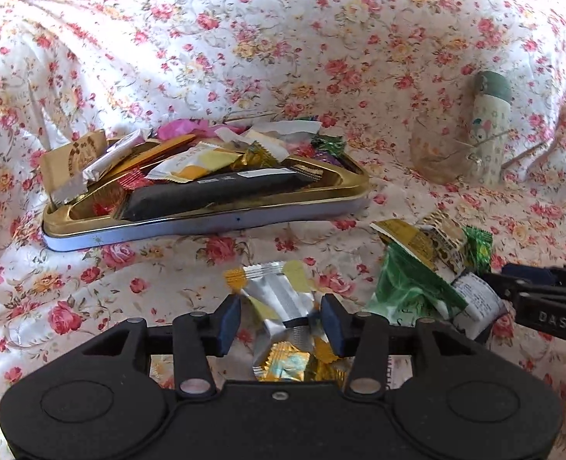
**Straight-line distance, the surface at [423, 435] to the surface at [128, 361]? Measure in centimeters. Round it. Answer in JSON.**
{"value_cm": 7}

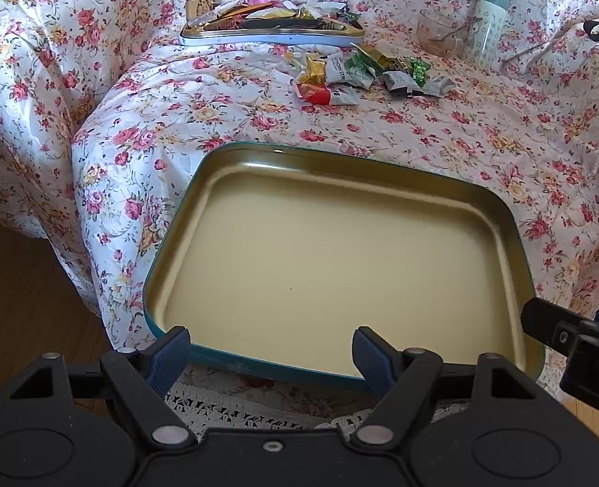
**Straight-line distance, the surface at [122, 401] to the surface at [97, 373]? Measure in centimeters. Round it. Answer in JSON.**
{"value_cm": 2}

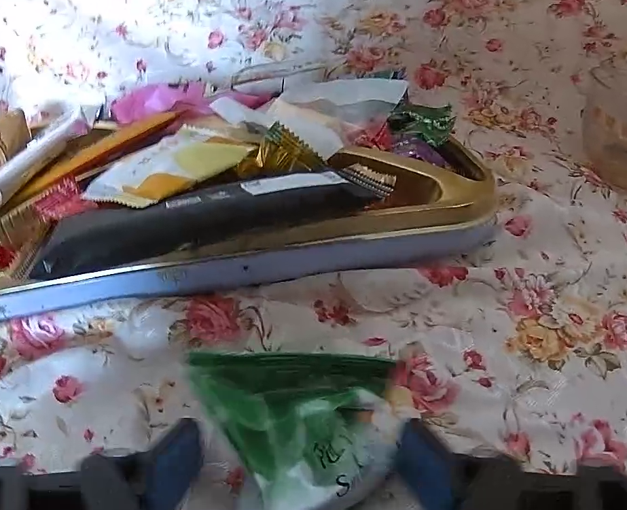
**Straight-line distance, the surface at [356, 168] to the surface at [220, 452]? Measure in centimeters. Round it. Answer in JSON.**
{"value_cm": 13}

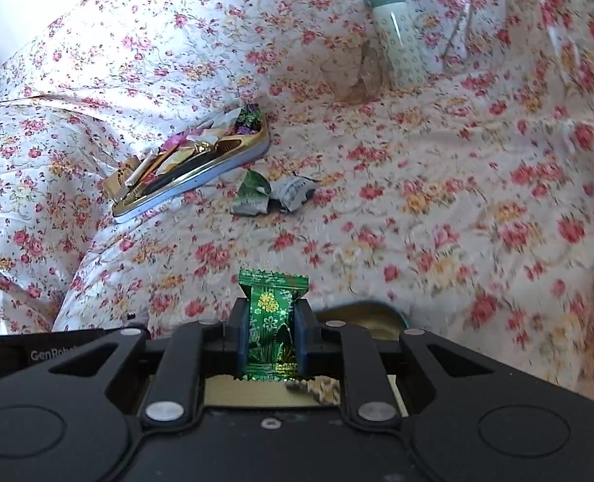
**Straight-line distance, the surface at [34, 234] to the surface at [329, 66]? Measure in centimeters. Round it. Answer in JSON.**
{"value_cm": 62}

